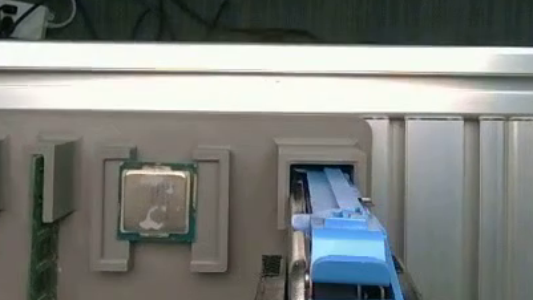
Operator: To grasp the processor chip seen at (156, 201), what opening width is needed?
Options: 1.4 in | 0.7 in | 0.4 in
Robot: 1.4 in
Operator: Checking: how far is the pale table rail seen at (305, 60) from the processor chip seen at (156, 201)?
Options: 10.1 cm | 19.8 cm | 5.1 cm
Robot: 10.1 cm
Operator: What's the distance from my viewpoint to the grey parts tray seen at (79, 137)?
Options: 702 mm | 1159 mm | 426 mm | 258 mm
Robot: 258 mm
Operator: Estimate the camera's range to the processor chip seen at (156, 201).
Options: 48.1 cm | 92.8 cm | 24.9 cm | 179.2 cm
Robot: 24.9 cm
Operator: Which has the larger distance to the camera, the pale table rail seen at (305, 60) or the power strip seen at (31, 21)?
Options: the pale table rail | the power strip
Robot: the power strip
